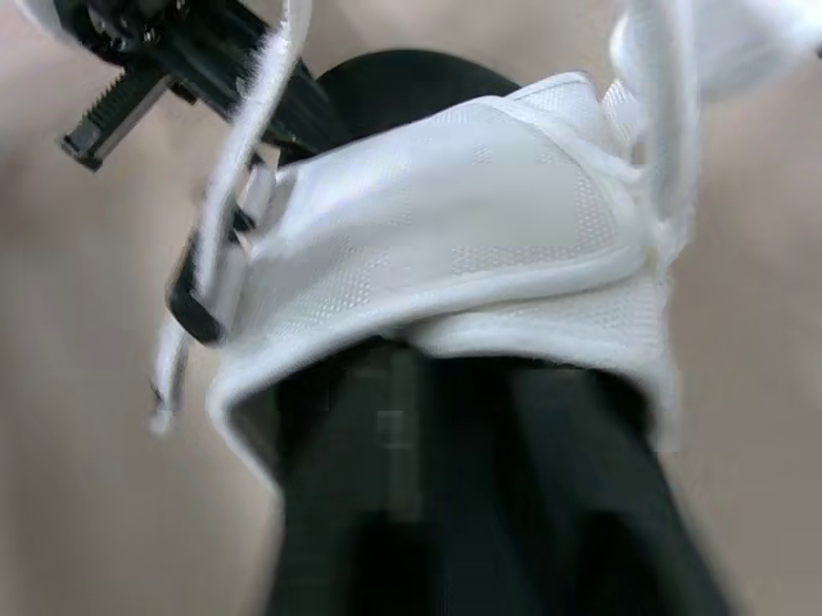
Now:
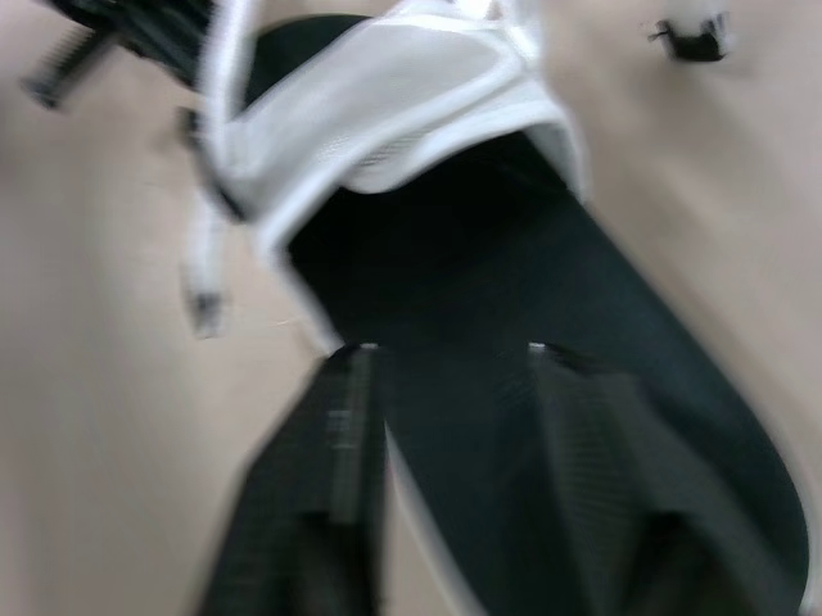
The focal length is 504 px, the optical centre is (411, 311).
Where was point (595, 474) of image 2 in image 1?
on the gripper
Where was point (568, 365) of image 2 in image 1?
on the gripper
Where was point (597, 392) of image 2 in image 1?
on the gripper
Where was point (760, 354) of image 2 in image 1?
out of view
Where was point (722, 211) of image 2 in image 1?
out of view
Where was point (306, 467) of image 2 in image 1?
on the gripper
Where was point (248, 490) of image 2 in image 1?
on the gripper
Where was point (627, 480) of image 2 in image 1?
on the gripper
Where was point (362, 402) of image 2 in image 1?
on the gripper
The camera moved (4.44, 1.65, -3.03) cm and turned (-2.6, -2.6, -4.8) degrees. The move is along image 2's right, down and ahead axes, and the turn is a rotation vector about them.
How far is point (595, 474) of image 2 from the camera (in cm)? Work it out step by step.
Match in image 1: it moves with the camera, so can't triangulate
Depth ≈ 6.7 cm
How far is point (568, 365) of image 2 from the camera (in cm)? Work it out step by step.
Match in image 1: it moves with the camera, so can't triangulate
Depth ≈ 8.2 cm
